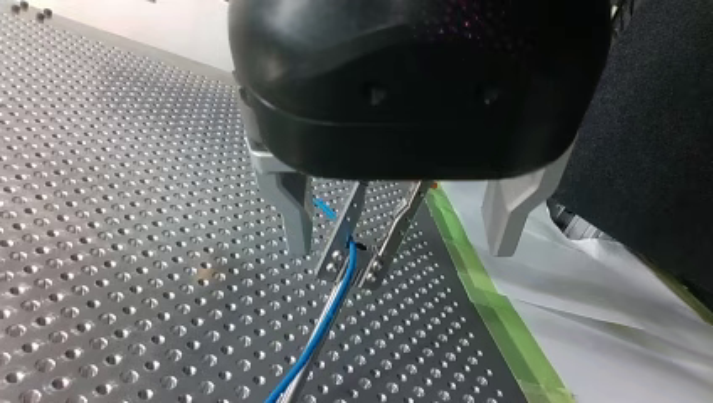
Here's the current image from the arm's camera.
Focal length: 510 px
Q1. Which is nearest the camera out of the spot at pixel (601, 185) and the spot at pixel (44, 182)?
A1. the spot at pixel (44, 182)

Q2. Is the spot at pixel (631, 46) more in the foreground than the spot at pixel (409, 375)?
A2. no

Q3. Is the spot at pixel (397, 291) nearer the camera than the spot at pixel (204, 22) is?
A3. yes

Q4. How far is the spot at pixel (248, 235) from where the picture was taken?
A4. 42.9 cm

